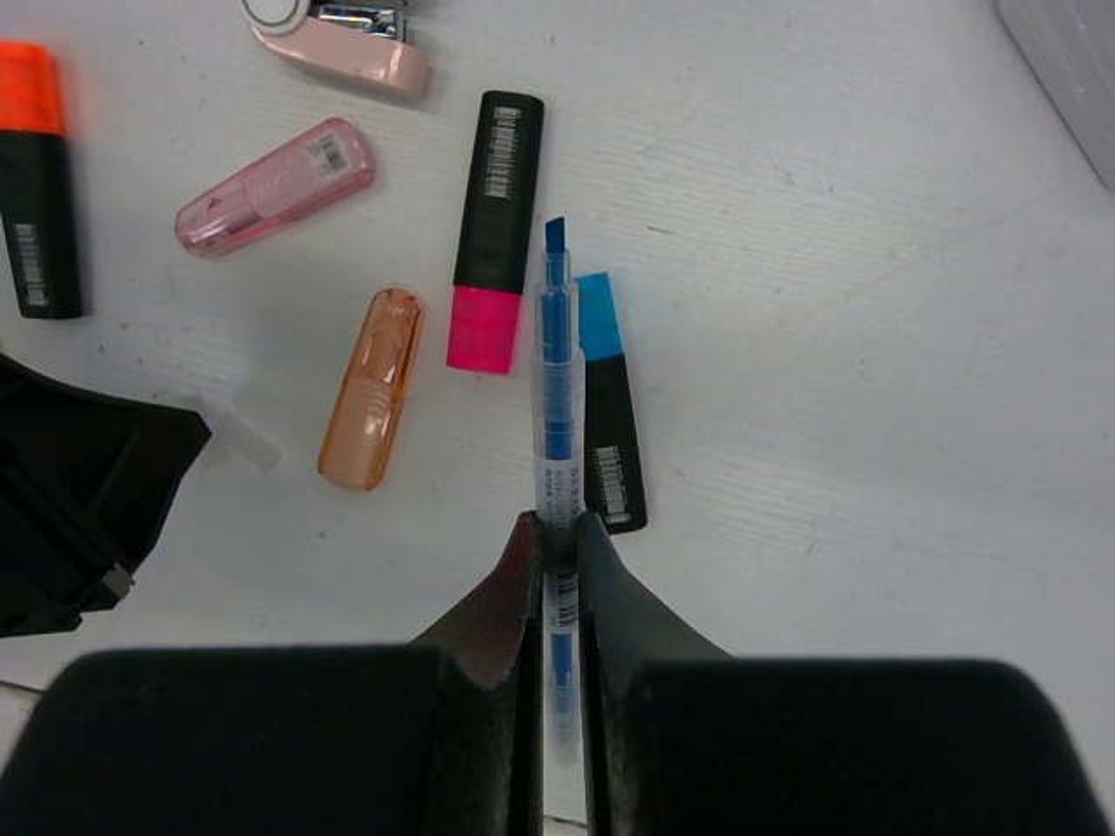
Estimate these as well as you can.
the pink-cap highlighter width, estimated:
0.027m.
farther item, the pink-cap highlighter vs the thin blue pen:
The pink-cap highlighter.
estimated 3D distance, the thin blue pen at (554, 375) to the pink-cap highlighter at (492, 227):
0.153m.
the pink-cap highlighter actual length:
0.105m.
